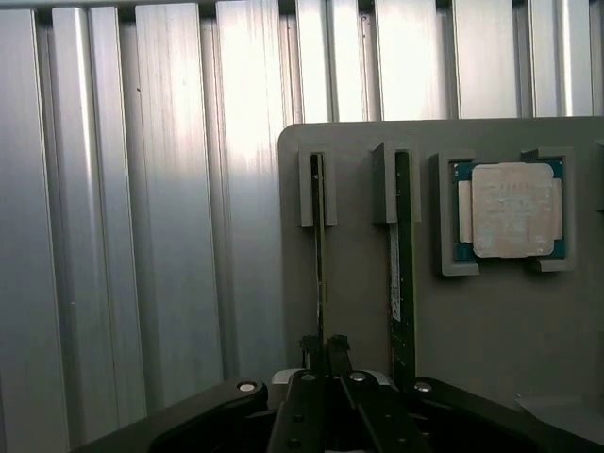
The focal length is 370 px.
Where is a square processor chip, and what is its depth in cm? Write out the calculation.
Pixel: (511, 209)
Endpoints: (515, 162), (515, 257)
Apparent span = 257 - 162 = 95 px
Physical span ≈ 4.3 cm
Distance from the camera = focal length · physical span / apparent span = 370 · 4.3 / 95 = 16.7 cm
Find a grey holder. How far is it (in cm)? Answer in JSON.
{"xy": [359, 150], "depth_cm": 18.0}
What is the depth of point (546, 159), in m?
0.17
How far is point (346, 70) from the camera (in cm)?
18.7
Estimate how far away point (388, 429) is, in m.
0.08
